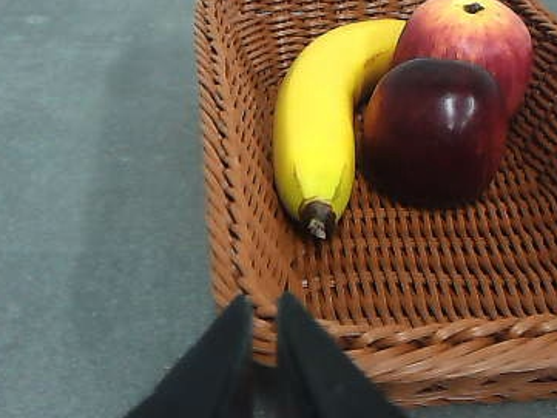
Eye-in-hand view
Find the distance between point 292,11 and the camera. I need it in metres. About 0.419 metres from the camera.
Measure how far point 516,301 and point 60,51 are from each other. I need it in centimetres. Straight line: 34.2 centimetres.
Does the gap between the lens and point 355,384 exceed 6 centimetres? yes
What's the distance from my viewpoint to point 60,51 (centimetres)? The camera is 47.4 centimetres from point 60,51.
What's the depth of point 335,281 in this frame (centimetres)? Roughly 28.7 centimetres.
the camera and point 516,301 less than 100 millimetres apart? no
